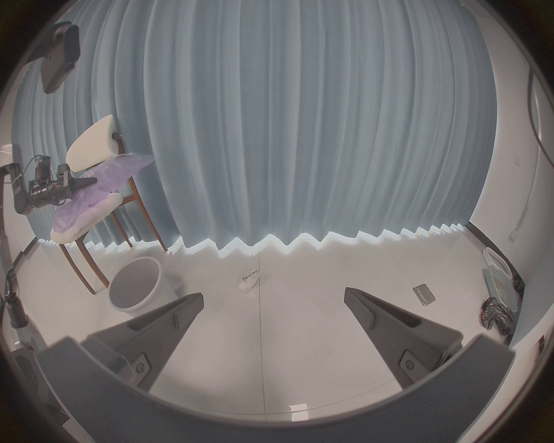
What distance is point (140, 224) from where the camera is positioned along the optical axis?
733 mm

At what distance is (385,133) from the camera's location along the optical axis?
534mm

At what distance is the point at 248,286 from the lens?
1.985 ft

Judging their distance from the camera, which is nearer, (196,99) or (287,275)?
(196,99)

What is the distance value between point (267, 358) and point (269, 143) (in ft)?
2.662

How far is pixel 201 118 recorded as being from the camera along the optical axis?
1.540ft

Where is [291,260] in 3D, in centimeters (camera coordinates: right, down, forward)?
(7.6, 20.0, 76.7)

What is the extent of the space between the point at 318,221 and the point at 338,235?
23.3 centimetres

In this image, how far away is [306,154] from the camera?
0.585m

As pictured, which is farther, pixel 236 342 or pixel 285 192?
pixel 285 192

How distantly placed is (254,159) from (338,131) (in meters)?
0.371

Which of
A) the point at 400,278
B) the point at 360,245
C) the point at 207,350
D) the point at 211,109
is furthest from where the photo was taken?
the point at 360,245

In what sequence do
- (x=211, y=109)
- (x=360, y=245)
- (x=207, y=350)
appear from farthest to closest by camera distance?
(x=360, y=245), (x=211, y=109), (x=207, y=350)

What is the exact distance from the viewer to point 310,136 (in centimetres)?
54.7

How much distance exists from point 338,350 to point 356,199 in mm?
693

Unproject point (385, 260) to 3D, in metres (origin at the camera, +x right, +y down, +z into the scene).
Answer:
(0.628, 0.217, 0.730)

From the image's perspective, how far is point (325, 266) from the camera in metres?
0.728

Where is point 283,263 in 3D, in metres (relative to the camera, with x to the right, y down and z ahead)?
(0.036, 0.213, 0.751)

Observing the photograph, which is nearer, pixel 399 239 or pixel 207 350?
pixel 207 350

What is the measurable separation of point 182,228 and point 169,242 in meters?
0.188

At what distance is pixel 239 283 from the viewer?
23.98 inches

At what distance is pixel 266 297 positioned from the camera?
1.953 ft

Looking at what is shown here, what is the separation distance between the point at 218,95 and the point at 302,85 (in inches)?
12.91
